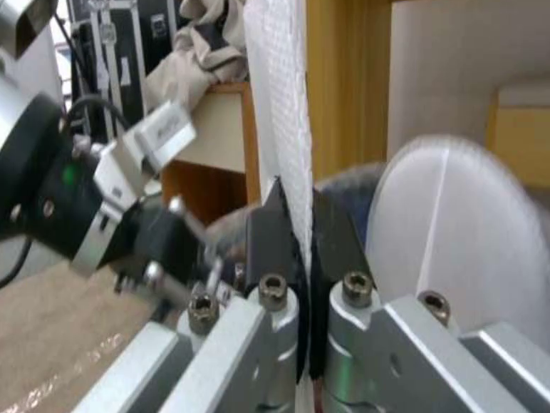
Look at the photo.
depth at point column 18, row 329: 36.1 in
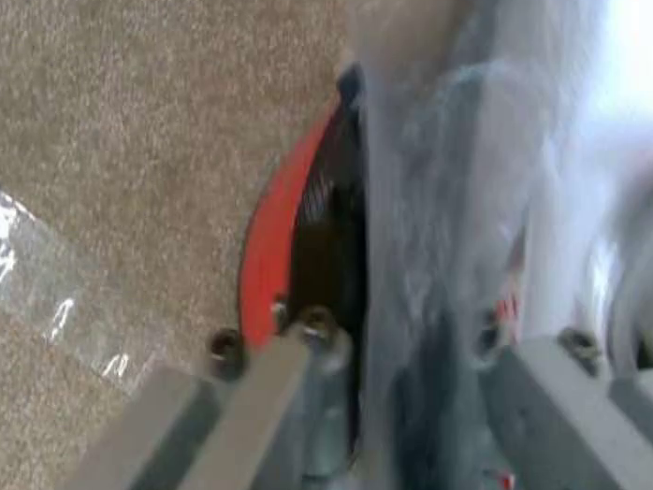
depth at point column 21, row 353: 9.4 in
